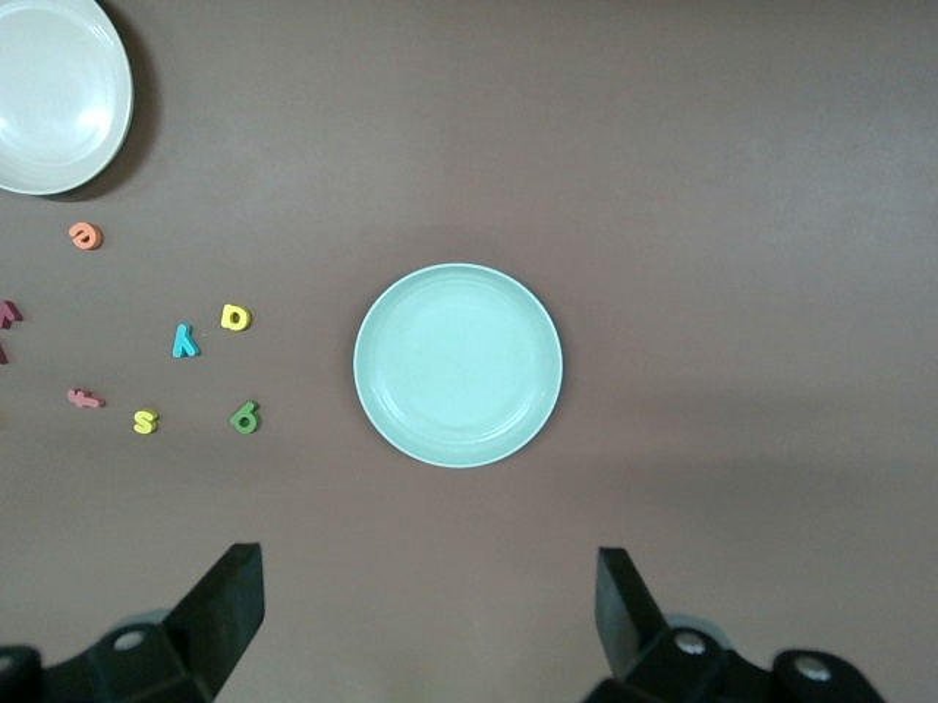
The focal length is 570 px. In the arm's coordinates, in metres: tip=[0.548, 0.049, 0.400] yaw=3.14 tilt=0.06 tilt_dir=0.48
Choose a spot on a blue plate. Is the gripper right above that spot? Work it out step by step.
Blue plate: at (458, 347)
Going straight down, the gripper lands at: (479, 356)
Gap right in the image ≈ -0.021 m
Gap up in the image ≈ 0.009 m
Image right, in the arm's axes = (cos(yaw), sin(yaw)) = (cos(3.14), sin(3.14)) = (-1.000, 0.002)
Image up, in the arm's axes = (-sin(yaw), cos(yaw)) = (-0.002, -1.000)
Move = gap right × image right + gap up × image up = -0.021 × (-1.000, 0.002) + 0.009 × (-0.002, -1.000) = (0.021, -0.009) m
New position = tip + move = (0.548, 0.049) + (0.021, -0.009) = (0.569, 0.040) m
Distance to move = √(0.021² + (-0.009)²) = 0.023 m
Lined up (within 0.02 m)? 0.023 ≥ 0.02, so no
